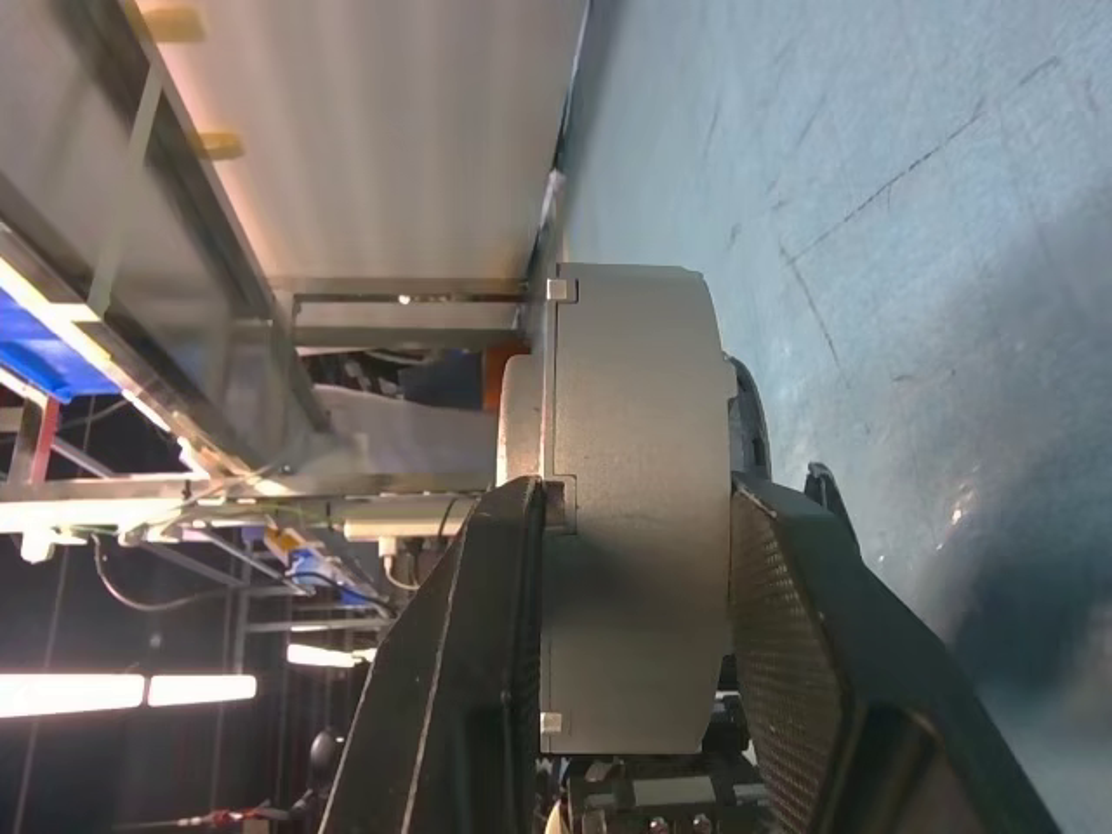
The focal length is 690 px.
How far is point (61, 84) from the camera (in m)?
0.503
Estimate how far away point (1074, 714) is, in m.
0.131
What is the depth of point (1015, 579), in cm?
14.9
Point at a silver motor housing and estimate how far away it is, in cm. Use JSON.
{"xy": [635, 504], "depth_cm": 9.0}
